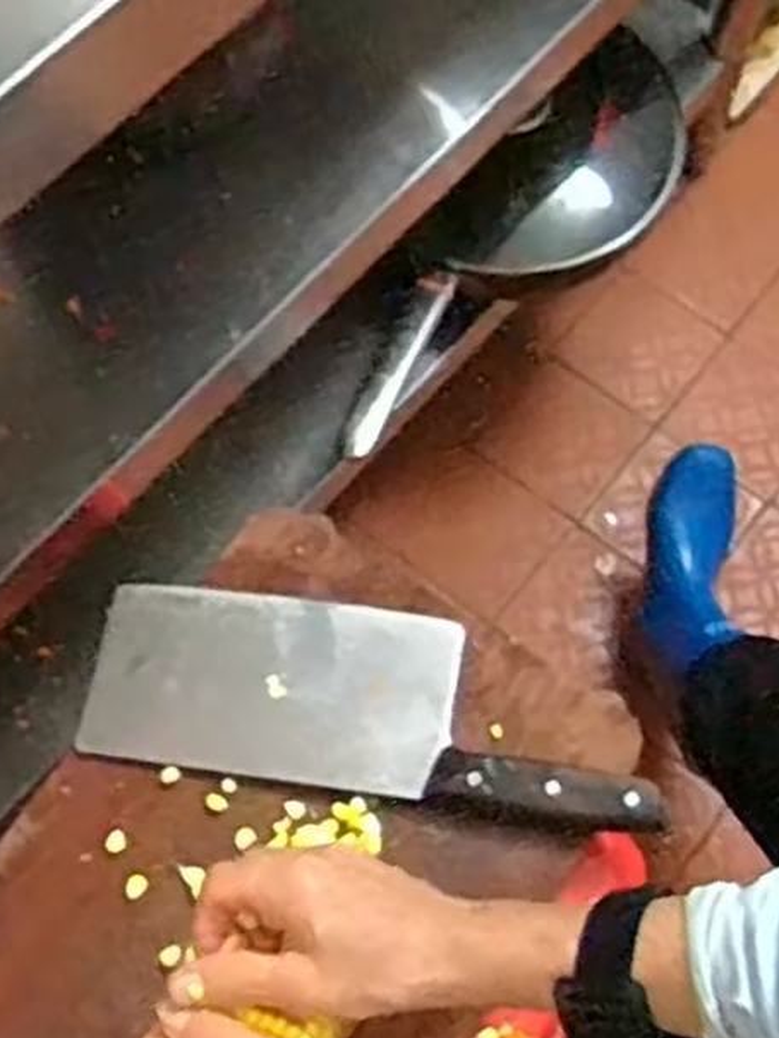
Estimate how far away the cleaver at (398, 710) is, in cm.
64.5
